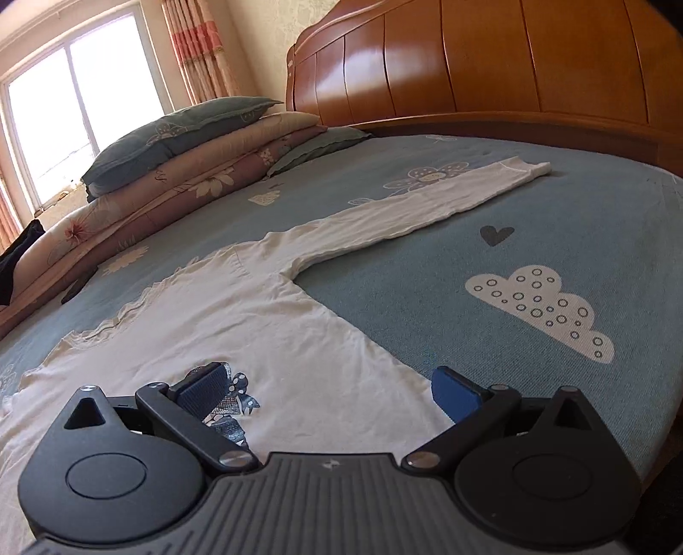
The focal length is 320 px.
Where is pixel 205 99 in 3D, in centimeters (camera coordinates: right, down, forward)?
(-94.6, -146.0, 193.2)

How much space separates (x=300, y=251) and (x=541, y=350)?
0.914 ft

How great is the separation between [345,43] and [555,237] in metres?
1.185

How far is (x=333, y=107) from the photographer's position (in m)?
1.191

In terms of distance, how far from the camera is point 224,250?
0.448 m

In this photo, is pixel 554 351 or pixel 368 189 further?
pixel 368 189

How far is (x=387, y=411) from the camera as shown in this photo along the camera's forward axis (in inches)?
6.61

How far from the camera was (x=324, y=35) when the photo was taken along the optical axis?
1079 mm

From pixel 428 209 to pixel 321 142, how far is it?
0.798m

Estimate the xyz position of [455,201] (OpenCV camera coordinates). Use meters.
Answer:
(0.159, -0.117, 0.371)

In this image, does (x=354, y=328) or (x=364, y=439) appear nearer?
(x=364, y=439)

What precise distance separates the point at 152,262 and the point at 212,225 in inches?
6.06

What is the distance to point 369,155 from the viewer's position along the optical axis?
77.7 cm

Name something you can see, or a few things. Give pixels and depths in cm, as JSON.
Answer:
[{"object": "blue bedspread", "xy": [576, 205], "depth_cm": 28.1}, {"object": "headboard", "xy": [491, 60], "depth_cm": 52.7}]

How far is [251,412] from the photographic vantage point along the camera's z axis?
0.194 metres

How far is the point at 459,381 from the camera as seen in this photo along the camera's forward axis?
10.9 cm

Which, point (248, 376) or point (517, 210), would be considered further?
point (517, 210)

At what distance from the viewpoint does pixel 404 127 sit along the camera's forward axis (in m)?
0.898
